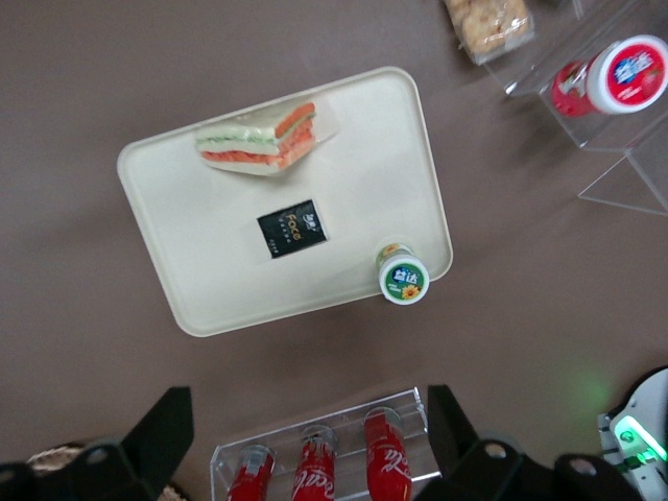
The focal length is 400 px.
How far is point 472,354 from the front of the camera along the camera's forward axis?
55.4 cm

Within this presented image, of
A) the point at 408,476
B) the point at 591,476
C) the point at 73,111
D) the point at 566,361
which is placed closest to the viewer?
the point at 591,476

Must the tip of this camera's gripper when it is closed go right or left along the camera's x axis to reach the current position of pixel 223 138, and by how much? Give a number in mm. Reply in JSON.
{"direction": "left", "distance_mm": 115}

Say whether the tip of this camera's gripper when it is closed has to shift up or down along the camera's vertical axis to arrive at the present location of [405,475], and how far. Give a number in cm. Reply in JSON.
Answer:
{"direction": "down", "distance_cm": 20.4}

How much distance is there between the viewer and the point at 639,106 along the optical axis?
314mm

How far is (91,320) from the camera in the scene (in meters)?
0.56

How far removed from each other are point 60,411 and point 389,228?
558 mm

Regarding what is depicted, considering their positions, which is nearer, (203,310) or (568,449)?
(203,310)

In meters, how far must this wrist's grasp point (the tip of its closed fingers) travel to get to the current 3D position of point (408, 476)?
0.38

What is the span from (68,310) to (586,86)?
0.66 meters

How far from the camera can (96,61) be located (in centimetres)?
47.9

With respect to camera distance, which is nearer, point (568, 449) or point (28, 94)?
point (28, 94)

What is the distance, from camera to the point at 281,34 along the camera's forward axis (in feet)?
1.53

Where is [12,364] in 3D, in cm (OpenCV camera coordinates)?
(-47.5, 16.5, 57.9)

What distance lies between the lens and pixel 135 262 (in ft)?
1.76

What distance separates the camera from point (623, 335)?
1.779 ft

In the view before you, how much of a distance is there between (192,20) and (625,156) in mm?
544

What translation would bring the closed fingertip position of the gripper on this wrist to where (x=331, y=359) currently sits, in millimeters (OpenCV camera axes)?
(0, 98, 407)

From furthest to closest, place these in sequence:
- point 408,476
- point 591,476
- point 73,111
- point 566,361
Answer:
point 566,361
point 73,111
point 408,476
point 591,476

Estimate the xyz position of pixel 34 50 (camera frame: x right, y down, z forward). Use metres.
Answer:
(-0.364, -0.241, 0.478)

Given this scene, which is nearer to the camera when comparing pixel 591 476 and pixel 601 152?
pixel 591 476

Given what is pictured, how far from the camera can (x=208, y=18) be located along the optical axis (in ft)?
1.52

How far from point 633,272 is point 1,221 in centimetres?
83.6

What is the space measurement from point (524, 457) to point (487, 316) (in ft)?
1.55

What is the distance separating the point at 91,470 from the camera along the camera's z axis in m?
0.09

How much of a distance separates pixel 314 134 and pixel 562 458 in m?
0.45

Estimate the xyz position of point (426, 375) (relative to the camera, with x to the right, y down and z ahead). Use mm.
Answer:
(123, 175, 564)
